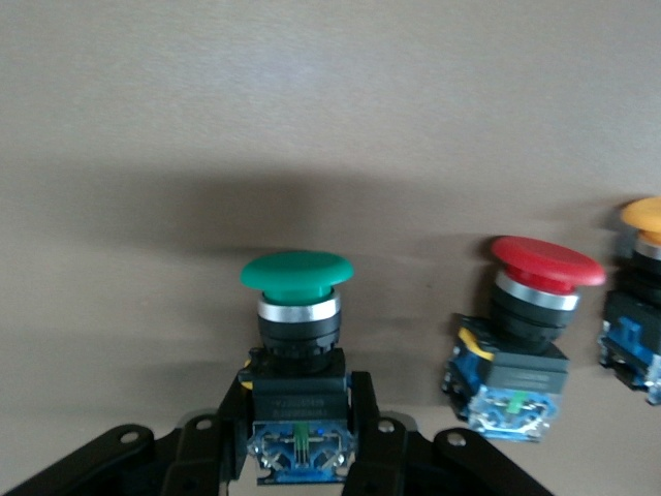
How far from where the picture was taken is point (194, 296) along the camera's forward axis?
0.517 feet

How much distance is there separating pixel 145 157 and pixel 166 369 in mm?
86

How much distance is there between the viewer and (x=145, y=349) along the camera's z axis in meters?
0.161

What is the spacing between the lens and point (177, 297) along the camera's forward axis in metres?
0.157

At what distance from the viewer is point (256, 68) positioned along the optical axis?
0.454 ft

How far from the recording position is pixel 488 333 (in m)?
0.158

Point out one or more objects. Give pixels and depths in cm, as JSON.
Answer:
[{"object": "green button", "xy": [295, 272], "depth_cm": 12.9}]

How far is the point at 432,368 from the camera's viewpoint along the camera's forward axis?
17.8cm

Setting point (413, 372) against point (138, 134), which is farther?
point (413, 372)

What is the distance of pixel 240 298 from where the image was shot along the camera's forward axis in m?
0.160

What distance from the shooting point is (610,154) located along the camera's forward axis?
16.0cm

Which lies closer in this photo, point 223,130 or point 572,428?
point 223,130

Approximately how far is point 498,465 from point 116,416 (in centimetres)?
15.1

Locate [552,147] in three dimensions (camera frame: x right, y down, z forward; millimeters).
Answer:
(87, -40, 157)

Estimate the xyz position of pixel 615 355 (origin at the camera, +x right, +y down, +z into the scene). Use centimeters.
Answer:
(12.6, 4.7, 17.6)

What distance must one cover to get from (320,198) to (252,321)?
0.188 feet

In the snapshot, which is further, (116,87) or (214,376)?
(214,376)

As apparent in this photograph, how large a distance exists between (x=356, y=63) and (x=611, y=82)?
100mm
